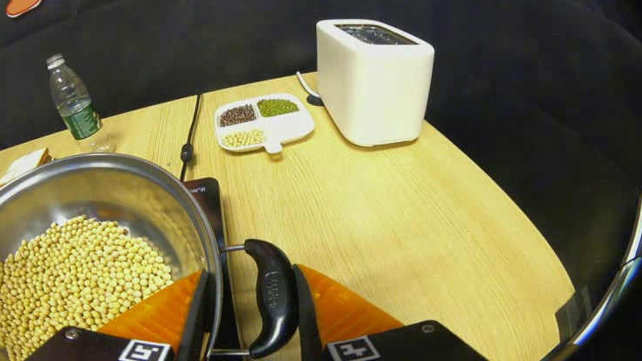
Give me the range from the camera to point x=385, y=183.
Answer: approximately 35.5 cm
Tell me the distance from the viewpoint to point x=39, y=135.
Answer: approximately 47.3 cm
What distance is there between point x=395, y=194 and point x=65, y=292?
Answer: approximately 36.8 cm
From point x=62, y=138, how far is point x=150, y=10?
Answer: approximately 42.3 cm
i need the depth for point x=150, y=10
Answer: approximately 40.8 cm
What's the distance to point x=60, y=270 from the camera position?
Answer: approximately 15.2 cm
